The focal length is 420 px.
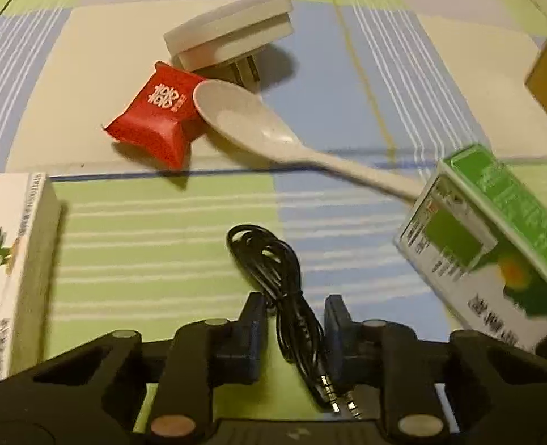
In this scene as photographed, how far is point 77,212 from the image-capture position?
18.9 centimetres

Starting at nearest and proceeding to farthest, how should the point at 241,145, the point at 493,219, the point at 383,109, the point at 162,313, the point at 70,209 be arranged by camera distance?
the point at 493,219, the point at 162,313, the point at 70,209, the point at 241,145, the point at 383,109

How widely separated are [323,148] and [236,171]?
50mm

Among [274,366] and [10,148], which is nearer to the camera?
[274,366]

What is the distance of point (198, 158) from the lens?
0.214 meters

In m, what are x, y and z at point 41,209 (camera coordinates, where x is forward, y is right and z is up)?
(0.163, -0.100, 0.005)

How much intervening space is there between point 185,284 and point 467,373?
0.126 m

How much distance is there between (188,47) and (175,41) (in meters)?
0.013

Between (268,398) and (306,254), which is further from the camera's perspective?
(306,254)

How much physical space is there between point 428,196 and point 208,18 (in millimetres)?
138

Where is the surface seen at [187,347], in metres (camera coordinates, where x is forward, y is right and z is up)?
(0.091, -0.019, -0.028)

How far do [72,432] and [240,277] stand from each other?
5.02 inches

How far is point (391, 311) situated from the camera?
0.181m

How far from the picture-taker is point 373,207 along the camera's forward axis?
0.211 meters

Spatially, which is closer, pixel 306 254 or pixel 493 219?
pixel 493 219

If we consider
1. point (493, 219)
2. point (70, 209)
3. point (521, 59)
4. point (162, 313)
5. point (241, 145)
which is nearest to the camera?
point (493, 219)

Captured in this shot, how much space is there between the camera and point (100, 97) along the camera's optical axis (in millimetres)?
228

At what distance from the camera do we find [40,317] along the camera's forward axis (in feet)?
0.513

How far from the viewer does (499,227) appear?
0.471ft

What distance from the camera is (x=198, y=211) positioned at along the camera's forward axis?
198 millimetres

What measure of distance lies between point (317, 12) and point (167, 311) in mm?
256

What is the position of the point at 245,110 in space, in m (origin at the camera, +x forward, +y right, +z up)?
(0.215, -0.015, 0.058)

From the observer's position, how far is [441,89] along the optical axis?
0.273 metres
